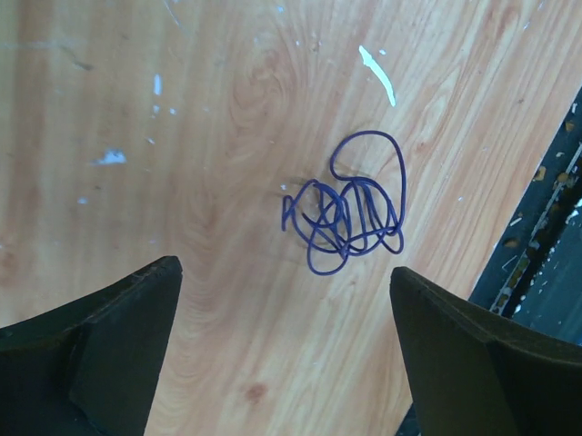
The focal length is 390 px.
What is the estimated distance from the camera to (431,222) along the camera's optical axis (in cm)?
23.0

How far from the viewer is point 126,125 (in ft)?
0.613

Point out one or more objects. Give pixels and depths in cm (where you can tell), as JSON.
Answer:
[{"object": "loose purple cable", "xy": [346, 213]}, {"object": "bench", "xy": [211, 135], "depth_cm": 19.4}]

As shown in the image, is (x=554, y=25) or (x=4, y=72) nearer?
(x=4, y=72)

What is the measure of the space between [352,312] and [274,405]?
0.088 metres

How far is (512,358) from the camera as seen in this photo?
0.070 meters

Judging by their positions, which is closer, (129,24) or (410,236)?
(129,24)

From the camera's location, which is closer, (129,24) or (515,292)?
(129,24)

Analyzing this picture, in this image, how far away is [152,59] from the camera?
0.178 metres

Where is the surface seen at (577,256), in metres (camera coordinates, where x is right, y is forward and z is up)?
(0.187, 0.256, -0.025)

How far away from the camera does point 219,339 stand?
0.240 metres

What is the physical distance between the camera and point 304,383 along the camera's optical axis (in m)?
0.263

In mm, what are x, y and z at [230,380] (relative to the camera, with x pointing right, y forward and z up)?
(-39, 253, -106)

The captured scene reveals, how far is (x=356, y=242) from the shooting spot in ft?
0.751

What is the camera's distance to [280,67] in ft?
0.614

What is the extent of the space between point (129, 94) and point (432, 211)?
0.565 feet

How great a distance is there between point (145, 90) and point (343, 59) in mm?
95

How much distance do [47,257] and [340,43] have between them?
0.186 m
